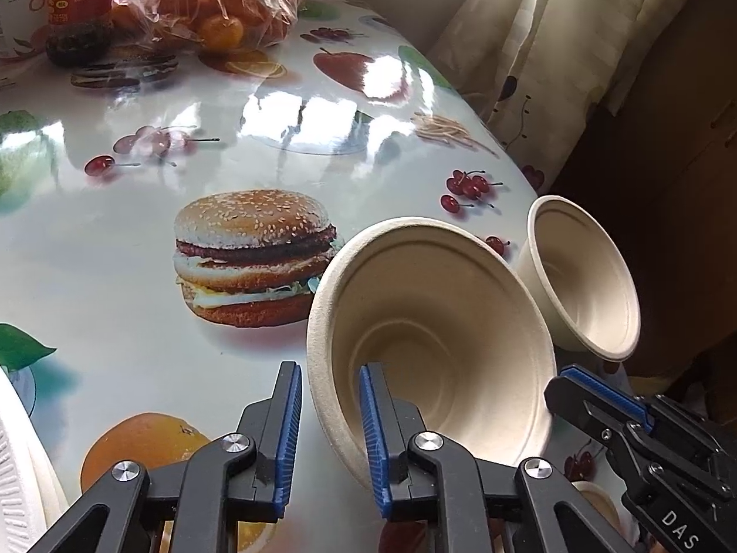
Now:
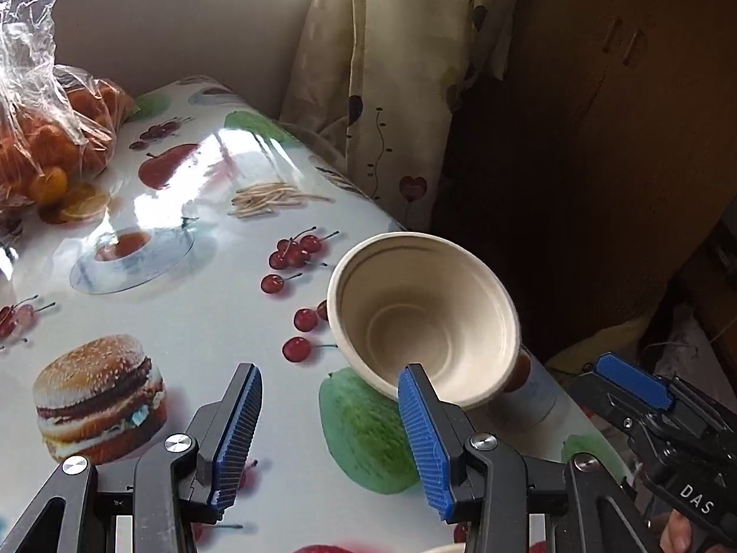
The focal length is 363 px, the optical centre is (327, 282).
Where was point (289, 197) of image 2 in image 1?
[463, 137]
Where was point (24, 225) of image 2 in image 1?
[180, 61]
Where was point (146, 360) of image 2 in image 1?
[330, 228]
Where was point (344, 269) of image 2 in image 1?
[537, 210]
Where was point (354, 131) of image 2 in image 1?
[501, 107]
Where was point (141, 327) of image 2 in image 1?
[325, 195]
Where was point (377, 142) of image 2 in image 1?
[517, 125]
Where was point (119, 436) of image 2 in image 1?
[288, 299]
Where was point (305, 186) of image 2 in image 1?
[475, 134]
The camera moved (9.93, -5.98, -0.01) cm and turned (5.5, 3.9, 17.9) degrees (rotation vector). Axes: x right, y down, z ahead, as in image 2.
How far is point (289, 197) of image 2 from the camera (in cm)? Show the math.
Same point in image 1: (463, 137)
Lens distortion: too large to triangulate
Estimated depth ≈ 33.5 cm
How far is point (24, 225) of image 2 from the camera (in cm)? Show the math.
Same point in image 1: (180, 61)
Lens distortion: too large to triangulate
Estimated depth ≈ 25.3 cm
